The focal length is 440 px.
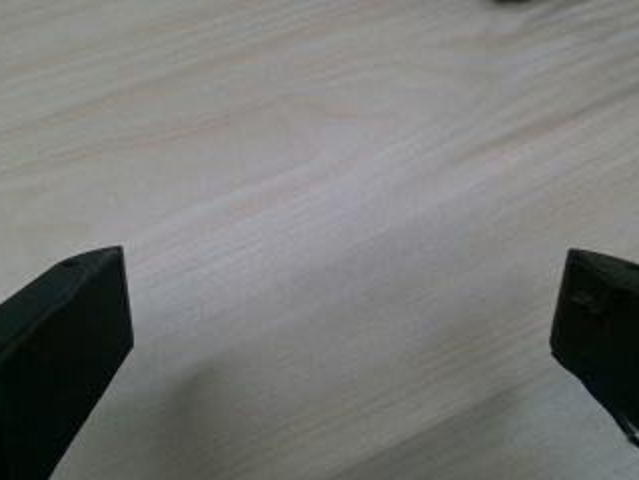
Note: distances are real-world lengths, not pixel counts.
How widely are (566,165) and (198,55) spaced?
136 millimetres

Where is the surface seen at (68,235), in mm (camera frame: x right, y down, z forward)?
(-78, -2, 130)

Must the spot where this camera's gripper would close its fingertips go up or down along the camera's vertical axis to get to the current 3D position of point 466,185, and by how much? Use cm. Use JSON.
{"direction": "up", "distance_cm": 2.5}

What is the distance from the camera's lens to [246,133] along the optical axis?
5.81 inches

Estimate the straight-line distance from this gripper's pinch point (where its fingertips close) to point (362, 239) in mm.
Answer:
18

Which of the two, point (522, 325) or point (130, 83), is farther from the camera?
point (130, 83)

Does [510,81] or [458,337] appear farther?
[510,81]

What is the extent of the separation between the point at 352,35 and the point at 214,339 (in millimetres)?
127

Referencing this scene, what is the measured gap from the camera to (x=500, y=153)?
141mm

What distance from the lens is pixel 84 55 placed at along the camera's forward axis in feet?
0.552

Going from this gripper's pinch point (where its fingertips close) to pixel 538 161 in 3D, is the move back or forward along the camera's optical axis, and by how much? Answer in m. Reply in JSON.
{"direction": "forward", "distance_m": 0.026}

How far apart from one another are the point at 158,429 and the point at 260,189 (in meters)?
0.074

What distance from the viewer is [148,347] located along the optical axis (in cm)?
11.4

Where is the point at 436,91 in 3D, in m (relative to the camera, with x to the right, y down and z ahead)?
(0.041, -0.053, 0.155)

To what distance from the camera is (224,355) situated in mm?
113

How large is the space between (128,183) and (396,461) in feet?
0.370

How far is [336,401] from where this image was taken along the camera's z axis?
107 mm

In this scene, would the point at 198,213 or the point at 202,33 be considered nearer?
the point at 198,213

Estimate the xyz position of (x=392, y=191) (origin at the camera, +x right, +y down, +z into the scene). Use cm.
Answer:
(2.2, -1.5, 13.5)

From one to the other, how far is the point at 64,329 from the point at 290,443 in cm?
6.1

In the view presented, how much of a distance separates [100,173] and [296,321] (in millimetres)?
83

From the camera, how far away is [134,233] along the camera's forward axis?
130 millimetres

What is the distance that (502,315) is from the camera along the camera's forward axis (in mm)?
116

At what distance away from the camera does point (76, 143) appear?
14.7 cm

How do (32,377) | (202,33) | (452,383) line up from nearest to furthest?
(32,377), (452,383), (202,33)

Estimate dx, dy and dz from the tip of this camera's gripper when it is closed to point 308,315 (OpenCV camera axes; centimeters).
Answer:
(-0.8, 1.3, 0.4)

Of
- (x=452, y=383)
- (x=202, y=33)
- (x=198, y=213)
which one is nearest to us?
(x=452, y=383)
